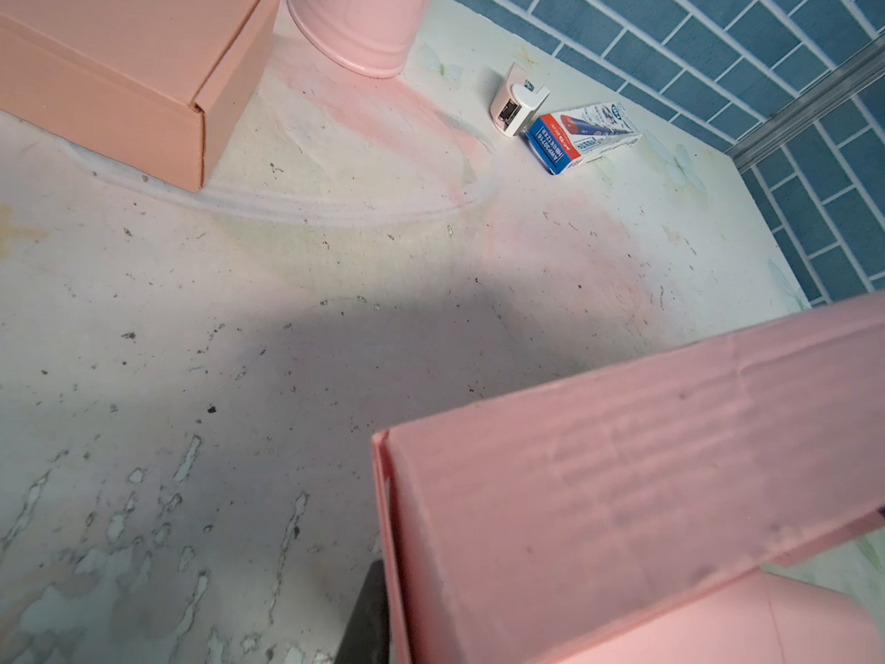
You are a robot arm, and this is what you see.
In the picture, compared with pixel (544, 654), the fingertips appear higher.
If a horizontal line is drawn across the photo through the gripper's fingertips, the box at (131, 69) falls above it.
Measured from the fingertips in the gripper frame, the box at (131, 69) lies 102 mm left, 114 mm up and 117 mm forward.
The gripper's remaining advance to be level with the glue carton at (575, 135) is 347 mm.
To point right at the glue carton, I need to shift 167 mm right and 101 mm up.
